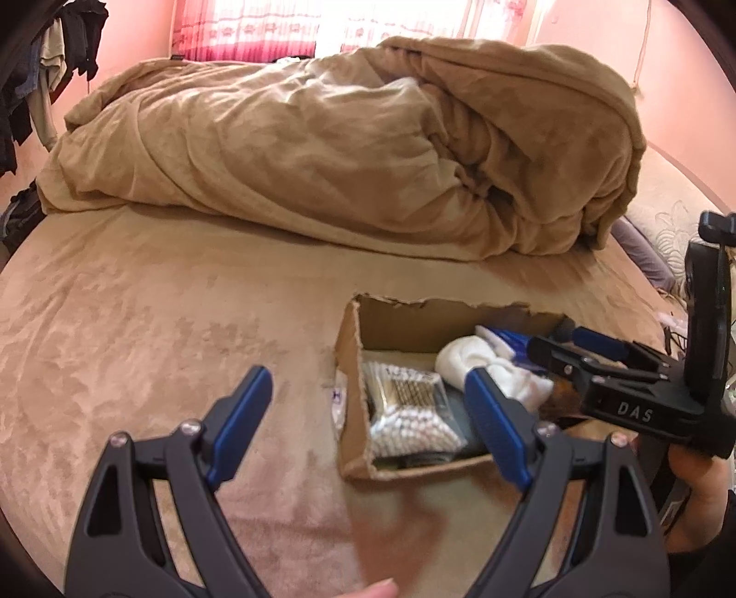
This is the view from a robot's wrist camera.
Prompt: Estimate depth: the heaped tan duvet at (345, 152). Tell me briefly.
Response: That's 28.8 centimeters.

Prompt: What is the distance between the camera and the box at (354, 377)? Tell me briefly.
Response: Close to 16.7 centimeters.

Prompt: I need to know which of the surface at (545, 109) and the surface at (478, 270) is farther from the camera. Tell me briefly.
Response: It would be the surface at (478, 270).

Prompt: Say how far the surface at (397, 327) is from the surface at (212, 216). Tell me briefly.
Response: About 30.3 centimeters, straight-line.

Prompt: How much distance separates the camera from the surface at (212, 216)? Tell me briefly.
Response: It's about 34.7 centimeters away.

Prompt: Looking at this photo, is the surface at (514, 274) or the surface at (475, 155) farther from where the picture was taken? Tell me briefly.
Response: The surface at (514, 274), by depth.

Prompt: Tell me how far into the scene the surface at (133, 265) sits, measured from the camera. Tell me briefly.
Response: The camera is 25.8 centimeters from the surface at (133, 265).

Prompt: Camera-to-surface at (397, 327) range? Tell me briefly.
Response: The depth is 22.7 centimeters.

